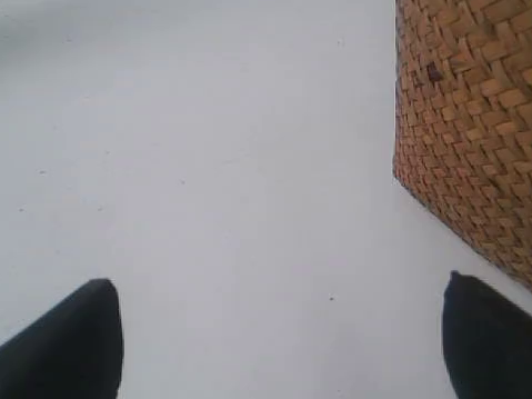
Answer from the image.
The gripper needs to line up with the straw basket at column 513, row 16; what side-to-side move does that take, in millimetres? right by 67
Quick one: in the hand's frame, is the straw basket at column 513, row 16 up or down from the tool line, and how far, in millimetres? up by 58
The straw basket at column 513, row 16: still ahead of the fingertips after they advance 36 millimeters in the direction they face? Answer yes or no. yes
